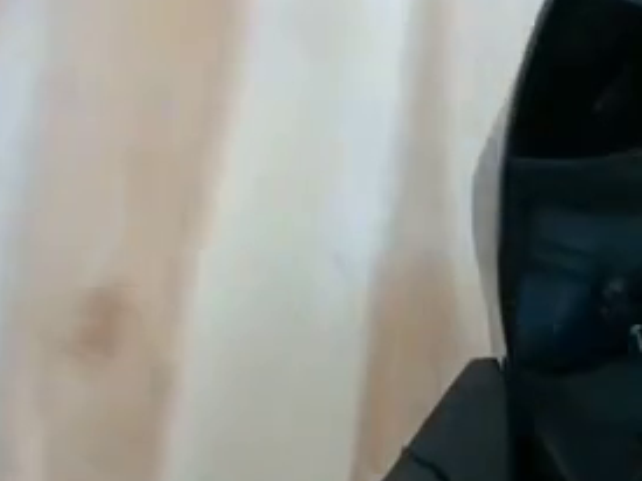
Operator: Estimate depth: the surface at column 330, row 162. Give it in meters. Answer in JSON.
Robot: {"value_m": 0.19}
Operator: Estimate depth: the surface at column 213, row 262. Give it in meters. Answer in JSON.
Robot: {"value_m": 0.19}
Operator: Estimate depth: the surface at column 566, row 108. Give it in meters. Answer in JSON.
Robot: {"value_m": 0.12}
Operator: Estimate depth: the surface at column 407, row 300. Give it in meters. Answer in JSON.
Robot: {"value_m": 0.19}
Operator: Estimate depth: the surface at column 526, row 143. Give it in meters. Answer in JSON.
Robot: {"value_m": 0.12}
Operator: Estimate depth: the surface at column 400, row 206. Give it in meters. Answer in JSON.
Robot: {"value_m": 0.19}
